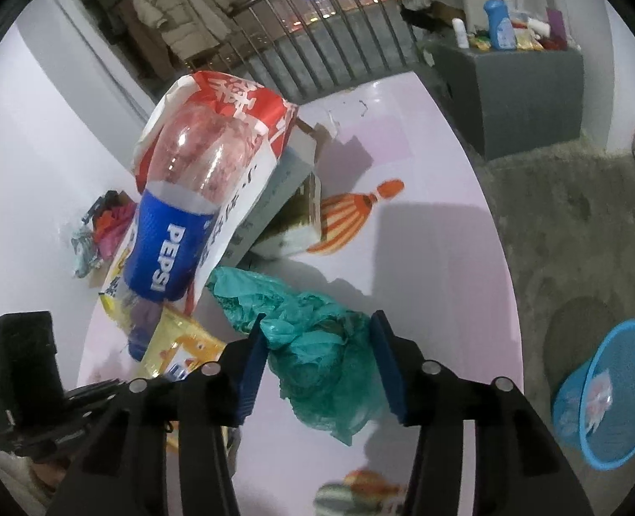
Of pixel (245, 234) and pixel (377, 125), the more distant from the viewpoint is pixel (377, 125).
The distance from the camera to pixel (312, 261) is 7.6 in.
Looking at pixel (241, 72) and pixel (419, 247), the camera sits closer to pixel (419, 247).
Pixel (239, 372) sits 3.2 in from the camera.
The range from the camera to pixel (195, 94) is 5.9 in.
